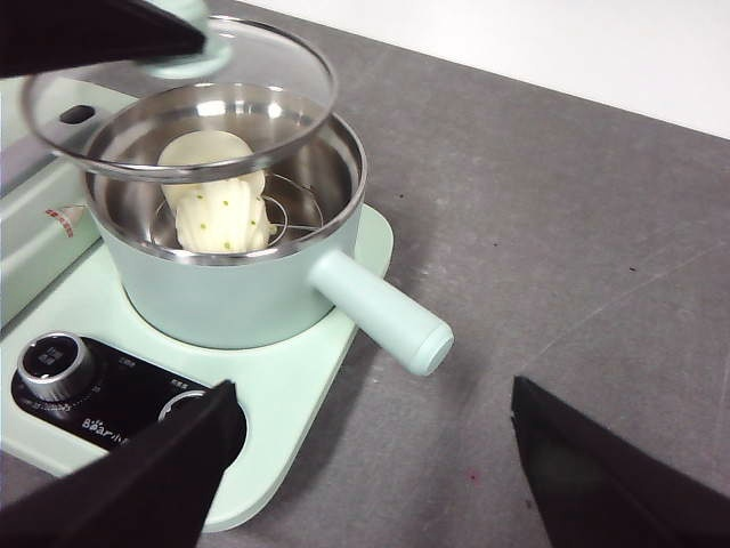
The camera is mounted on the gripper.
What's the distance to the point at (516, 29) from the camera position, in meters? 0.642 m
What's the distance to the point at (580, 377) from the camera position, in meters? 0.390 m
What's the distance to the point at (403, 413) from the camera position, in meters? 0.355 m
